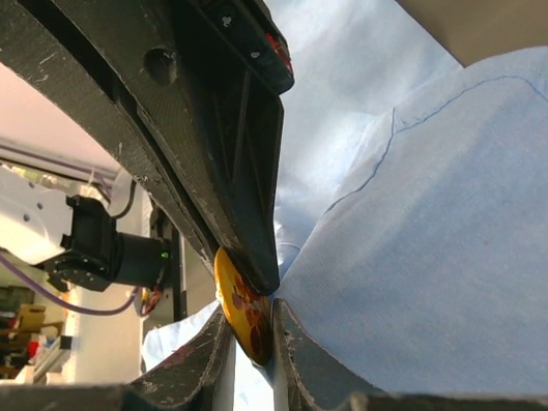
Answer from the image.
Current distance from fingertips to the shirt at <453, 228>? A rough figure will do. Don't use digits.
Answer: five inches
